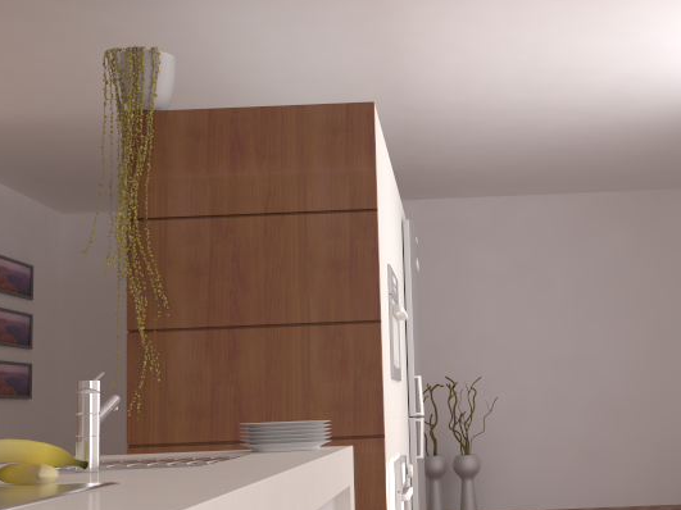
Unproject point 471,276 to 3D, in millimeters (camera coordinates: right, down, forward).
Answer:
(1010, 164, 8729)

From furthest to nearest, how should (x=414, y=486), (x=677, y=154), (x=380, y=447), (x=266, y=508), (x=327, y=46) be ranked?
(x=677, y=154)
(x=414, y=486)
(x=327, y=46)
(x=380, y=447)
(x=266, y=508)

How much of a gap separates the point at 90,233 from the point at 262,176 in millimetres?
5214

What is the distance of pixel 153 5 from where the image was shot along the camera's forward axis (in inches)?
179

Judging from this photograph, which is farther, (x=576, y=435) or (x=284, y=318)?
(x=576, y=435)

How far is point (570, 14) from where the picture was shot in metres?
4.68

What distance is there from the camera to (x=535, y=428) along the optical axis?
8524 mm

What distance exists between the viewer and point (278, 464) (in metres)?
2.16

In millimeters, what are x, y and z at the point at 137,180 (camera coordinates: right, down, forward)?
(-715, -267, 4118)

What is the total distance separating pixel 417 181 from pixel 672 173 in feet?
6.07

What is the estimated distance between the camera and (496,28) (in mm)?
4853

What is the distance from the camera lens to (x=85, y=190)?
8187 millimetres

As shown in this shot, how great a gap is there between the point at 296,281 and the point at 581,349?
4.96 meters

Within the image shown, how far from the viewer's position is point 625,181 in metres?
8.30

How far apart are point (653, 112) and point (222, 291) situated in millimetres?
3243

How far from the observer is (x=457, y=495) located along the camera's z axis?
8.52 metres

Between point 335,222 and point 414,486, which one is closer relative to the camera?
point 335,222

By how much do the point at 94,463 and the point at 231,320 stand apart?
189 cm

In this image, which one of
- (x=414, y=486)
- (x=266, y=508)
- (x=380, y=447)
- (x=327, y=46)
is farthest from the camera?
(x=414, y=486)

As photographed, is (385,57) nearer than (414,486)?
Yes

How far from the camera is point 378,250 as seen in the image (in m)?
4.07

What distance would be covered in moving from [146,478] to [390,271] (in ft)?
9.08

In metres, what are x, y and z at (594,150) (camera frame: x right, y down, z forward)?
(1.64, -0.68, 7.25)
